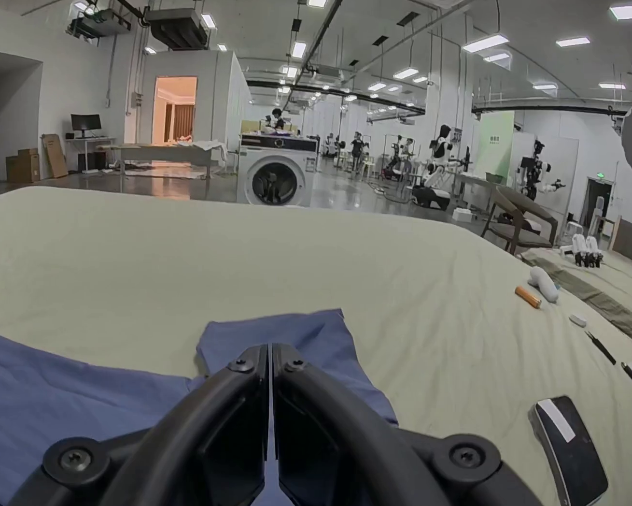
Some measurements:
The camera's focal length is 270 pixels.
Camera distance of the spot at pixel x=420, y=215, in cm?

417.3 centimetres

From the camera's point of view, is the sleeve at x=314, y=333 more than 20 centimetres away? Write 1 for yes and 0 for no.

1

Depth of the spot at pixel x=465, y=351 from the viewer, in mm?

348 millimetres

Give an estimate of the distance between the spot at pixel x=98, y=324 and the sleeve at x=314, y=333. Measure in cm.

27.8 centimetres

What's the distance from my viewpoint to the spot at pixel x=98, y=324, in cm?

26.9 centimetres

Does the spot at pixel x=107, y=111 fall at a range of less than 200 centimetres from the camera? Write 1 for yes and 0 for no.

0

